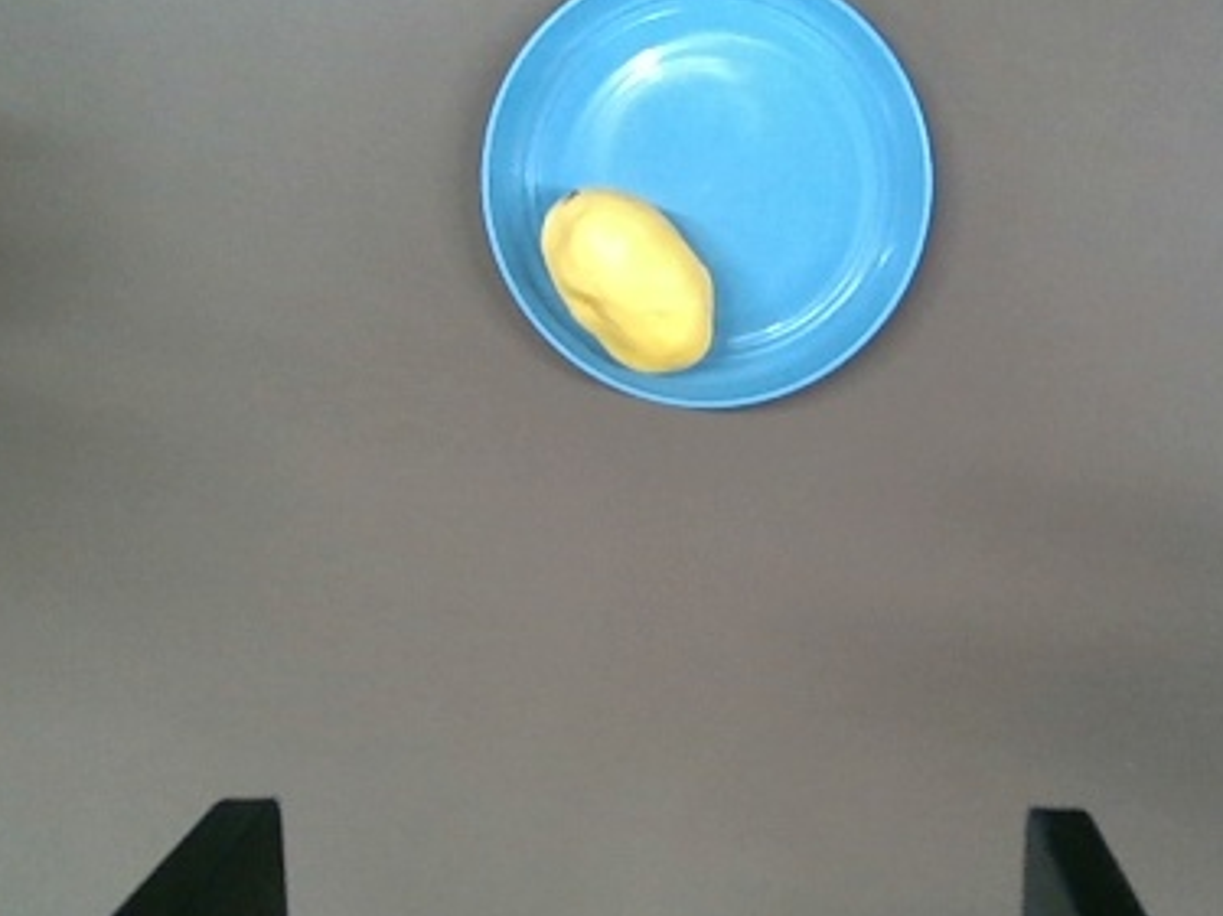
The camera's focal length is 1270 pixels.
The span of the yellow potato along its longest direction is 9.0 centimeters.
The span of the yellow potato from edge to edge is 5.6 centimeters.
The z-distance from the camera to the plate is 57.0 centimeters.
